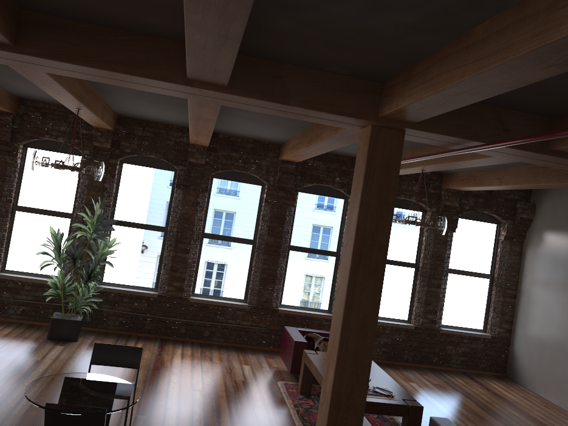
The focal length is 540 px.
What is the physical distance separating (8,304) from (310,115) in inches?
251

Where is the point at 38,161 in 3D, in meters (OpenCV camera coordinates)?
(-2.76, -0.58, 6.05)

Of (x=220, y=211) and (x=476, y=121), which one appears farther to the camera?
(x=220, y=211)

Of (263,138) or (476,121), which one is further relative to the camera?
(263,138)

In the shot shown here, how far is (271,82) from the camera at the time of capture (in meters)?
3.97

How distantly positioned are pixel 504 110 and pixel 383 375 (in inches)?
141

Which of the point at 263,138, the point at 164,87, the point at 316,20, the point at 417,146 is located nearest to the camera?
the point at 316,20

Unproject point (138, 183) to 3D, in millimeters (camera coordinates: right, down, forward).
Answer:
(-2375, -488, 8781)

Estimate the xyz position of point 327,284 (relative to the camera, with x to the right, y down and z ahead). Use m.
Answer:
(0.75, 1.22, 9.34)

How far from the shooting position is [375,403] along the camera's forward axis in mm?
5487

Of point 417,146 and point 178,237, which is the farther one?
point 178,237

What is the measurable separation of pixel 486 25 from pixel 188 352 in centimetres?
676

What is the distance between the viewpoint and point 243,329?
29.3 feet

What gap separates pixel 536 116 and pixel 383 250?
1670 millimetres

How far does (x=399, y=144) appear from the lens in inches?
169

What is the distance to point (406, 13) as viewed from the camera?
270 centimetres

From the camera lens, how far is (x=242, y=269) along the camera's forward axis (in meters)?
9.08

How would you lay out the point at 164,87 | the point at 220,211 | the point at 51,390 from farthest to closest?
the point at 220,211 → the point at 164,87 → the point at 51,390

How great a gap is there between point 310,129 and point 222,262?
10.9 ft

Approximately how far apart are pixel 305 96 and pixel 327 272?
5672mm

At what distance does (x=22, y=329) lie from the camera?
8.01m

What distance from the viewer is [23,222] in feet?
27.8

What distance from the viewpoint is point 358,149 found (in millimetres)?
4484
